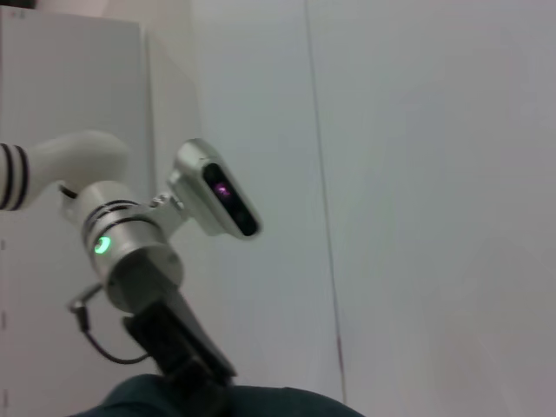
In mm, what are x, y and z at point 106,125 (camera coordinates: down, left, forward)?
(-227, 476, 1419)

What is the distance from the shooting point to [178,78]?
1253 millimetres

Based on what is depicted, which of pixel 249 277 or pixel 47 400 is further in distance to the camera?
pixel 47 400

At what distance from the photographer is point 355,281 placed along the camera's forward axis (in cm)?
70.3

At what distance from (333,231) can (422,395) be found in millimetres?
244

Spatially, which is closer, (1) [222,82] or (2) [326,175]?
(2) [326,175]

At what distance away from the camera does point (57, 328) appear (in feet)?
4.293

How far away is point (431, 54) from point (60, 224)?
3.505 ft

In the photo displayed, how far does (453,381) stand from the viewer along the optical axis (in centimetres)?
57.0

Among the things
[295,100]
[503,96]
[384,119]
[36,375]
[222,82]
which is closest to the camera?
[503,96]

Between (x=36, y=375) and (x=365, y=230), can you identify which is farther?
(x=36, y=375)

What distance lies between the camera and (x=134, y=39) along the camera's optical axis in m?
1.482

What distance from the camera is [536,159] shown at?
1.583 feet

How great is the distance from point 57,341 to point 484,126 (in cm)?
115.8

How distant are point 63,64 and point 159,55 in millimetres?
260

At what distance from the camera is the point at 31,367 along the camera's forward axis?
4.185 feet

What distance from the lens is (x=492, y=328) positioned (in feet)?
1.725

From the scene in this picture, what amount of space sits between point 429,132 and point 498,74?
98mm

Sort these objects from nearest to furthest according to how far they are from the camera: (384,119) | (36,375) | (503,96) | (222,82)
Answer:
(503,96)
(384,119)
(222,82)
(36,375)

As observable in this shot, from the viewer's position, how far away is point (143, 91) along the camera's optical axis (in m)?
1.469

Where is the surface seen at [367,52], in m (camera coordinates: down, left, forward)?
(-0.202, -0.107, 0.675)

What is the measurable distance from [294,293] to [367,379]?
19.2cm

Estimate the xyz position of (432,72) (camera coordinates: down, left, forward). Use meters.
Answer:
(-0.152, -0.164, 0.584)
